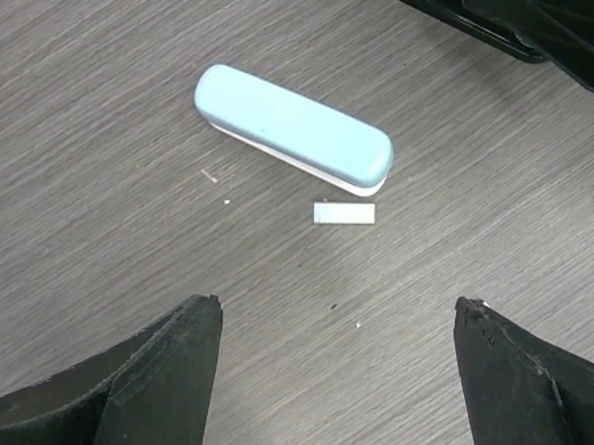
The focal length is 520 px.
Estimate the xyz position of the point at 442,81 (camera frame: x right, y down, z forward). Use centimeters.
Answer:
(8.4, -8.1, 29.6)

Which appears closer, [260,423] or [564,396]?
[564,396]

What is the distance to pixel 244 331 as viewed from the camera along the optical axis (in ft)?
0.970

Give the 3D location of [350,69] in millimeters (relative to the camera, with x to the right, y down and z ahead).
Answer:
(31, -87, 299)

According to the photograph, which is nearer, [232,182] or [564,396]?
[564,396]

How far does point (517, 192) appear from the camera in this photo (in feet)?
0.955

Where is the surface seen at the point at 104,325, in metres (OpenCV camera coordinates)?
(-0.107, 0.058, 0.300)

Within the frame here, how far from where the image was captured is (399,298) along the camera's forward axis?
29.2cm

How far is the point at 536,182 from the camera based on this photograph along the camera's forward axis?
0.291 m

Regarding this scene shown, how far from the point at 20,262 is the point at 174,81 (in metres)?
0.133

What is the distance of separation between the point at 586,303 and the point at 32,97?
1.107 feet

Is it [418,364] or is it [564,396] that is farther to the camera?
[418,364]

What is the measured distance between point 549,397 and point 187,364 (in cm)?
7.7

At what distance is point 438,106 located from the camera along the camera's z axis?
0.296 meters

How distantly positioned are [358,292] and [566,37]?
0.164 meters

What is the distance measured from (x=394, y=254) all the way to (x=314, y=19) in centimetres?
14.2

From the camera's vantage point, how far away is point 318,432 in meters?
0.291

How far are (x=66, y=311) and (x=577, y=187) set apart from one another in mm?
300

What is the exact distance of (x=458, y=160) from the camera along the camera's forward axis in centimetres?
29.4

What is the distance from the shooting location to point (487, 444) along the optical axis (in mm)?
111

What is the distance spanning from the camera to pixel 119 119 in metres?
0.304
